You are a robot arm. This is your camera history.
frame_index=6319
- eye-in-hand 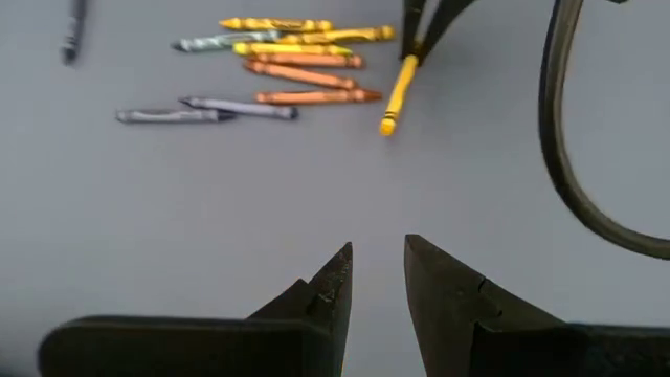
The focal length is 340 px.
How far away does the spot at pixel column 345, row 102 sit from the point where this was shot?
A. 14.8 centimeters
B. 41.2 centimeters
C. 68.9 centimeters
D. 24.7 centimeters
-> D.
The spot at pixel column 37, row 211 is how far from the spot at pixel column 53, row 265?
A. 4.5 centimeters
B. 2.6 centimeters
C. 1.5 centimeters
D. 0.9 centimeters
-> A.
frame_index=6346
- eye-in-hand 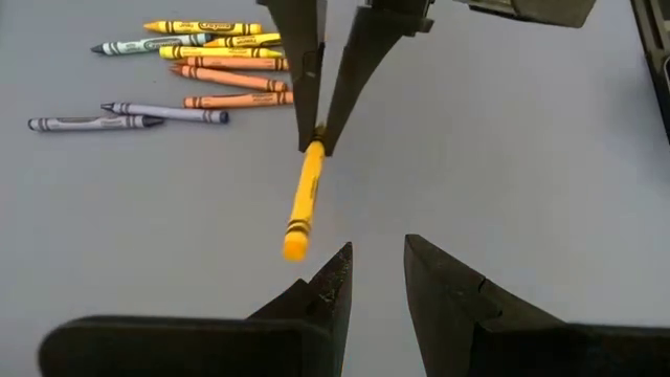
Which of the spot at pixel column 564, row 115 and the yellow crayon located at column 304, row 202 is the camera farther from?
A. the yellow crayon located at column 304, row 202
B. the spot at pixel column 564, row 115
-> B.
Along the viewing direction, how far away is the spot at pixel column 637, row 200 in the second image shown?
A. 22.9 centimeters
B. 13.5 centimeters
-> A.
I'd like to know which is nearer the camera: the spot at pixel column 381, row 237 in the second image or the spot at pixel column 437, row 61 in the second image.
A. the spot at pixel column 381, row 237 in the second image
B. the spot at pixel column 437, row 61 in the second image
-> A.
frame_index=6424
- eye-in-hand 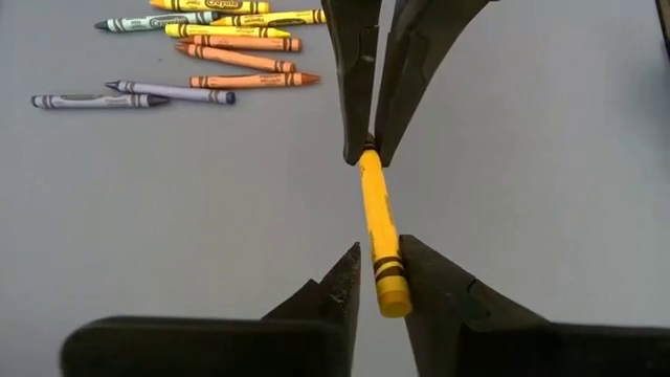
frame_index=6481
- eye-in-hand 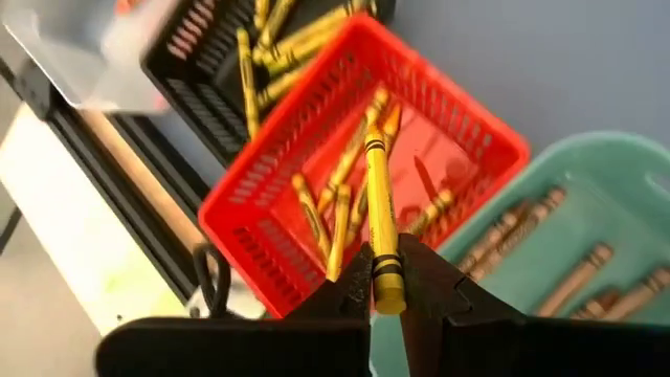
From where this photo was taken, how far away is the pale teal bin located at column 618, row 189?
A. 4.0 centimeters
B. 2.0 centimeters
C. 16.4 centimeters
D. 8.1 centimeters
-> C.
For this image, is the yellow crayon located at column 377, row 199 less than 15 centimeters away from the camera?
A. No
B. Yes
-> B.
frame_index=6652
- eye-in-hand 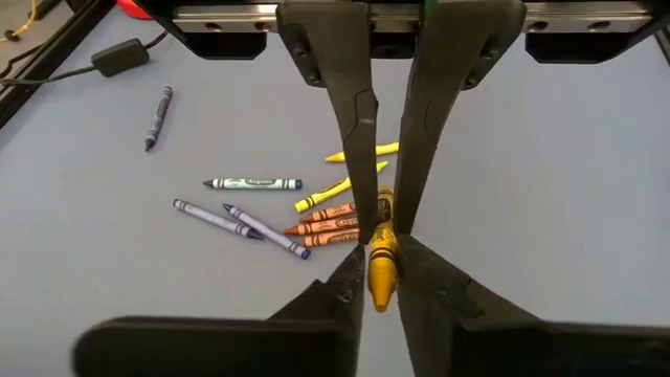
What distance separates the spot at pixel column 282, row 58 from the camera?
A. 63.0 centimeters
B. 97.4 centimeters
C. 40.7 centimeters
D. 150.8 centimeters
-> C.
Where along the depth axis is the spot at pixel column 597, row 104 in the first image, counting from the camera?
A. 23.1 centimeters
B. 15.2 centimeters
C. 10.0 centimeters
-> A.
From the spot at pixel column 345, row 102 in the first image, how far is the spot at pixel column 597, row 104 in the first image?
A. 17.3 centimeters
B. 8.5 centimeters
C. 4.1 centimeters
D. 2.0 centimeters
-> A.
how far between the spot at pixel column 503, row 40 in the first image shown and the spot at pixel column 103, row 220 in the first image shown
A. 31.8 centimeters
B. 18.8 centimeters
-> A.
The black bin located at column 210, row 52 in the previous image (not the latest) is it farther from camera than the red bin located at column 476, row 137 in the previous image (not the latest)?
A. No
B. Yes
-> B.
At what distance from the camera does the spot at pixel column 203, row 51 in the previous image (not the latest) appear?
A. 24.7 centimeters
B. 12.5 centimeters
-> A.
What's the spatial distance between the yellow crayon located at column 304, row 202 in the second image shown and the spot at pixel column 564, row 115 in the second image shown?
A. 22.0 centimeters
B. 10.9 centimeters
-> A.
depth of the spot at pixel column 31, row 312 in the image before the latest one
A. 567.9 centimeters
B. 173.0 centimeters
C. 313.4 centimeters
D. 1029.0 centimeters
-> B.
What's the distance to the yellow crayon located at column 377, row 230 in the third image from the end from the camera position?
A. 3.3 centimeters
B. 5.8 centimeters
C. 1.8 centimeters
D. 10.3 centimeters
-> D.
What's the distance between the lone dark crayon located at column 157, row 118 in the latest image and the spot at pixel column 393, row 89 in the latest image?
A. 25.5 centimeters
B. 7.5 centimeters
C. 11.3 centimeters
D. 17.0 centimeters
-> A.
